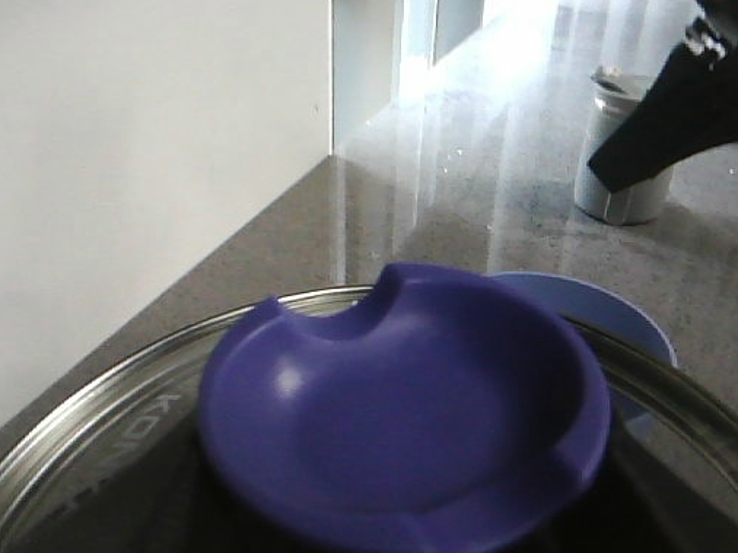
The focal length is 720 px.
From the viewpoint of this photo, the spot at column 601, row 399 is 10.2 cm away.
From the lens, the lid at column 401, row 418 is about 10.8 cm away.
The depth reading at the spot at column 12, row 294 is 42.6 cm.
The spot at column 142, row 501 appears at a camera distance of 9.3 cm.
